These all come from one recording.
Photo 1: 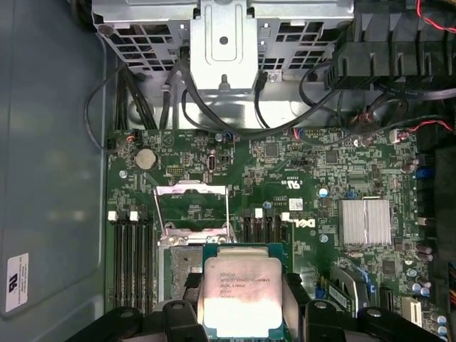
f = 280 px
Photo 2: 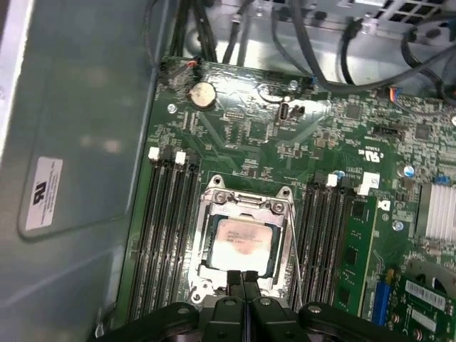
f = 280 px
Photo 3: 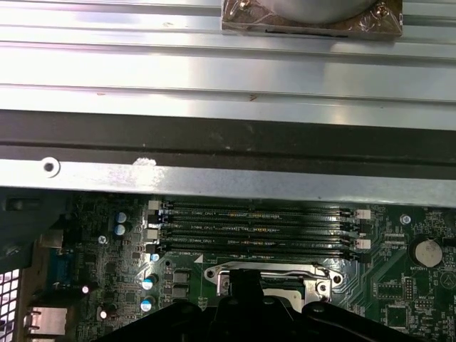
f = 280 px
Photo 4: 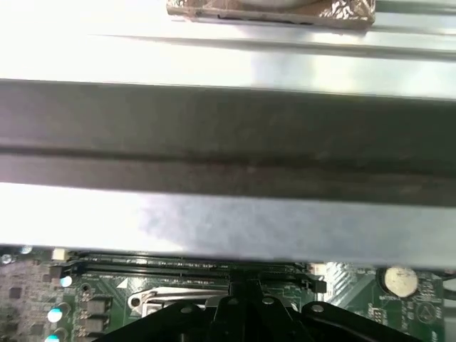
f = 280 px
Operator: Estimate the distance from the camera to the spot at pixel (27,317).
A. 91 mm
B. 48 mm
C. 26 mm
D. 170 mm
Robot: D
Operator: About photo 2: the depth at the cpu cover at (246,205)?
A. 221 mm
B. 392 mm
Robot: A
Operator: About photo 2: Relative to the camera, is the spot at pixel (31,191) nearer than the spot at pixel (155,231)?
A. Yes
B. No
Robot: A
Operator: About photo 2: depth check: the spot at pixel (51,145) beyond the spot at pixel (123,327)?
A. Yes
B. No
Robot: A
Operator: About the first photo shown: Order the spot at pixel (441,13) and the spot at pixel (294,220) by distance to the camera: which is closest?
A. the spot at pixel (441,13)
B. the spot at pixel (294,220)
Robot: A
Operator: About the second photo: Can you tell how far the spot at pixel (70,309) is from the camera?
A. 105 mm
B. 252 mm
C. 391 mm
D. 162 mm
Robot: D
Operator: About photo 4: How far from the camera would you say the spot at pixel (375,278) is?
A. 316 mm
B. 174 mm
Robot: B
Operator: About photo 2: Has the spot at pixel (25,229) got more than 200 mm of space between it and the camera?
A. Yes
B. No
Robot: B
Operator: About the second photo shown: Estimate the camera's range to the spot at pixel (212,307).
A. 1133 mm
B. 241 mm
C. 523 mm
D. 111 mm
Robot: D
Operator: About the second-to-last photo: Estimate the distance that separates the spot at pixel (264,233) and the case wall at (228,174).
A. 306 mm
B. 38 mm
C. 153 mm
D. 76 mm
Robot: C
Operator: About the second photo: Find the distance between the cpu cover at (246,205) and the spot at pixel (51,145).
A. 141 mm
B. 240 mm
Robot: A
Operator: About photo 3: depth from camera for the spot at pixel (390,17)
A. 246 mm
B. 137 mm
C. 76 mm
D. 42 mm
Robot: A
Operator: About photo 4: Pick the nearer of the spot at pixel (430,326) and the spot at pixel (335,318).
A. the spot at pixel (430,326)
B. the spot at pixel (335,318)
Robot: B
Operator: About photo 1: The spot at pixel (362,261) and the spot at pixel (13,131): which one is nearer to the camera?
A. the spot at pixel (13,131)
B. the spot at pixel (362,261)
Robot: A
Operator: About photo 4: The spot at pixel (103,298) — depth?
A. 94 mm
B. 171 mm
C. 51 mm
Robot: B
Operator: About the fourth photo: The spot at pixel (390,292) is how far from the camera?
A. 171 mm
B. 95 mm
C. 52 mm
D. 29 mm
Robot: A
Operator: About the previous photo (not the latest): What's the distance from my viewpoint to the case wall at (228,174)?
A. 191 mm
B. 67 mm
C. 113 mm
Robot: B
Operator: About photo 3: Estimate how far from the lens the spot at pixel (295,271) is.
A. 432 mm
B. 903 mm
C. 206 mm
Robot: C
